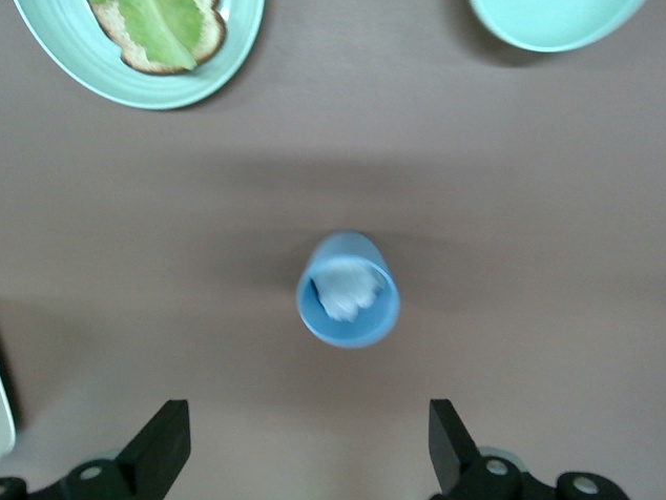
* **3D distance between the spot at pixel [437, 168] and the spot at pixel [211, 175]:** 21.5 cm
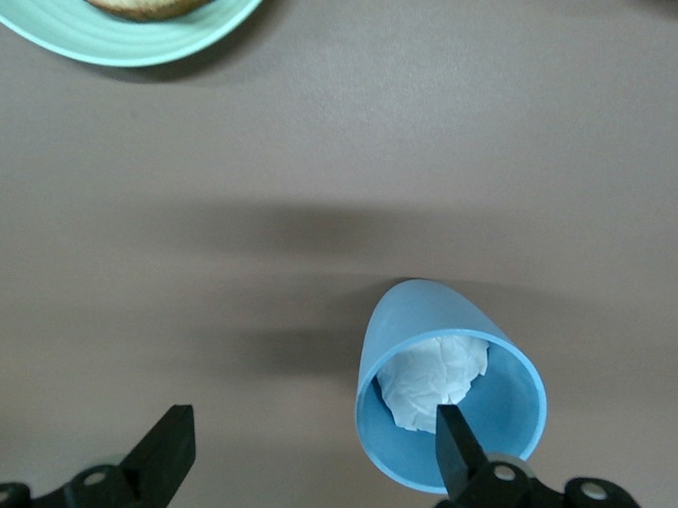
* **3D distance between the spot at pixel [530, 384] and the spot at pixel [124, 351]:** 25.4 cm
